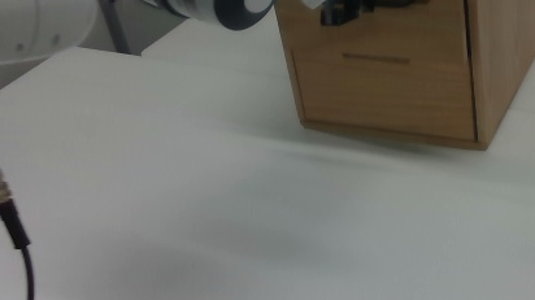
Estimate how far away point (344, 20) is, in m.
1.04
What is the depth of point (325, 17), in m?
1.03
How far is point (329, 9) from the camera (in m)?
1.02
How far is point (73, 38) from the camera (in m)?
0.67
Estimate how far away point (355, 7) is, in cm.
107.1
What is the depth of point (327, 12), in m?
1.02
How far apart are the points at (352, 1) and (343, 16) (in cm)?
3.5
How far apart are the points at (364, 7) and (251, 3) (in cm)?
28.2
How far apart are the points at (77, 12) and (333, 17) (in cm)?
41.3
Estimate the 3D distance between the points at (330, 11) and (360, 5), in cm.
6.6
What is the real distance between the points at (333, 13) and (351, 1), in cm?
5.4
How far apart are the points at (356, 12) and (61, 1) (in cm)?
47.9
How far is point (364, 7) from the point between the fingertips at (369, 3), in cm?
2.8
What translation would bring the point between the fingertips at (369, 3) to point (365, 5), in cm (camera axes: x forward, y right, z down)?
-3.0, -0.5, 0.9
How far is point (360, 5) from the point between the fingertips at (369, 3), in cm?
4.8
